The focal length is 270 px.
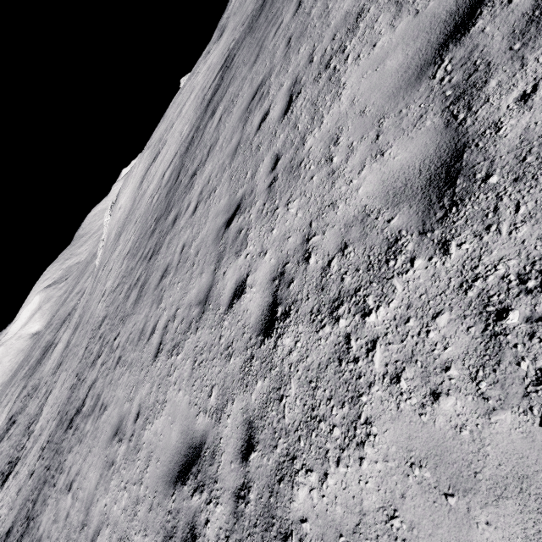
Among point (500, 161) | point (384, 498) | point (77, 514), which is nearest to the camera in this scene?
point (384, 498)

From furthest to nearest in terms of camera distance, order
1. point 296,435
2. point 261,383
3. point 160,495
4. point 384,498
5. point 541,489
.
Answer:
point 160,495, point 261,383, point 296,435, point 384,498, point 541,489

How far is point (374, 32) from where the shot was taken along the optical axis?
3641 mm

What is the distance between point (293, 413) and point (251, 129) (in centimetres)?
613

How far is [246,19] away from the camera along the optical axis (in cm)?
1675

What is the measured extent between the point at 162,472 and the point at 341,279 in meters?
4.09

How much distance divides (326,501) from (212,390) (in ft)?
7.09

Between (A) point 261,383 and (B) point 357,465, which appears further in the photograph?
(A) point 261,383

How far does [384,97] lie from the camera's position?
3043 millimetres

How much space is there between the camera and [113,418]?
720 cm

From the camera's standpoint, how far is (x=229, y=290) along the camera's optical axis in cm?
443

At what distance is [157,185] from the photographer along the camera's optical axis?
1880cm

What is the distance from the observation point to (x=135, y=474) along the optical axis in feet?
16.0

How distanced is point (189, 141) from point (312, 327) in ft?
48.3

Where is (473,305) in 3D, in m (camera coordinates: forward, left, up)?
(1.72, -1.29, -0.22)

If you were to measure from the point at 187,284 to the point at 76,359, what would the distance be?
1933 centimetres

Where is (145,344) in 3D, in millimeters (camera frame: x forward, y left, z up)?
(7273, 3375, -1966)

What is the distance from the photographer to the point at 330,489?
2.04m

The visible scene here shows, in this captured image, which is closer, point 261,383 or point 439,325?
point 439,325

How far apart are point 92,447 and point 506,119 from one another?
1092 cm

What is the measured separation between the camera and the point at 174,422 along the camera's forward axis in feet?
14.4

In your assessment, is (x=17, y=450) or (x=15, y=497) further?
(x=17, y=450)

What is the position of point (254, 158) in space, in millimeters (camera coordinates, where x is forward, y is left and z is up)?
(5625, 343, 2329)
